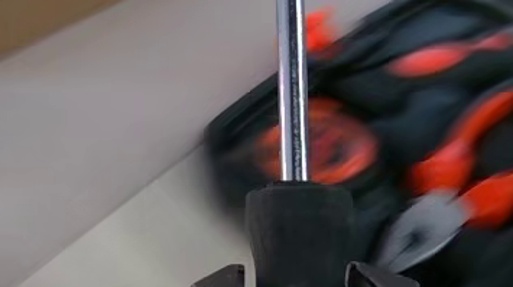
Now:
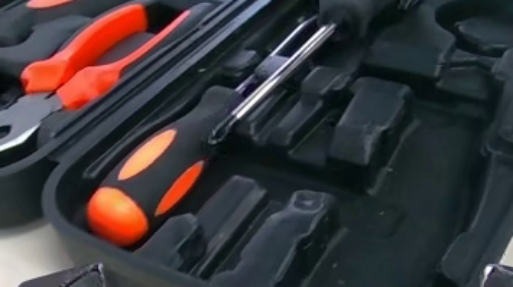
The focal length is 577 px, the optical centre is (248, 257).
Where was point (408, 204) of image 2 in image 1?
out of view
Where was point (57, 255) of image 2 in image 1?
out of view
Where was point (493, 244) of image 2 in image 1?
out of view
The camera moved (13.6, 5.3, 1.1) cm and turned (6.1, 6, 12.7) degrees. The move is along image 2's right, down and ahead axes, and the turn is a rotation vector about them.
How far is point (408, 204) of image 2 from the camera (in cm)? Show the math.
Match in image 1: out of view, so can't triangulate
Depth by eye: about 20.6 cm
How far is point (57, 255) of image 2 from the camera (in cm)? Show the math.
Match in image 1: out of view, so can't triangulate
Depth by eye: about 20.4 cm
